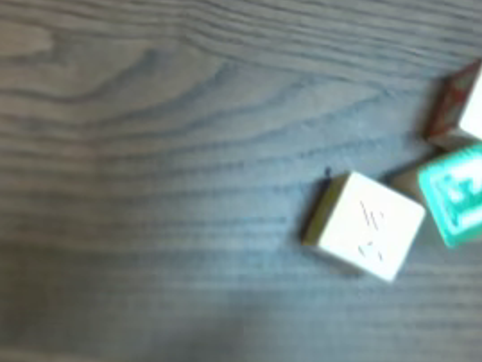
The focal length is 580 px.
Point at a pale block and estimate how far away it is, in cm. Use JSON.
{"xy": [370, 219], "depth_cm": 20.4}
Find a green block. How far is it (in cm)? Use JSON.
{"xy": [464, 189], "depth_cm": 20.7}
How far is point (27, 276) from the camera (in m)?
0.223
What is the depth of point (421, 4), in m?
0.235
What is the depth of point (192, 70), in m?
0.227
